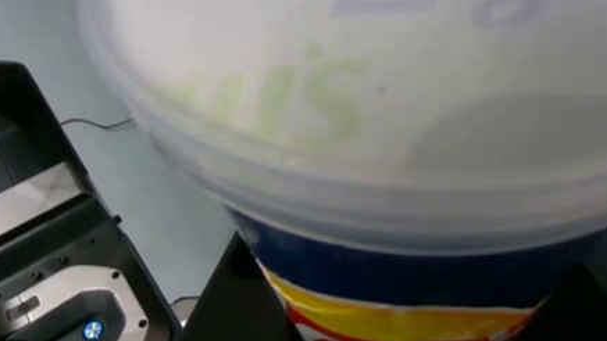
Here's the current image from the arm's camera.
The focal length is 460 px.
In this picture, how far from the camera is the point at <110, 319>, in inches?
Close to 18 inches.
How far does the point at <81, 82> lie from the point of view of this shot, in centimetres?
That's 162 centimetres.
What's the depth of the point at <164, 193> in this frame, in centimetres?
It's 140 centimetres away.
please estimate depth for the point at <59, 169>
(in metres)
Its depth is about 0.52 metres.
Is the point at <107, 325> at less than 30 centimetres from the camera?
No
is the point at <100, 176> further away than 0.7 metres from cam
Yes
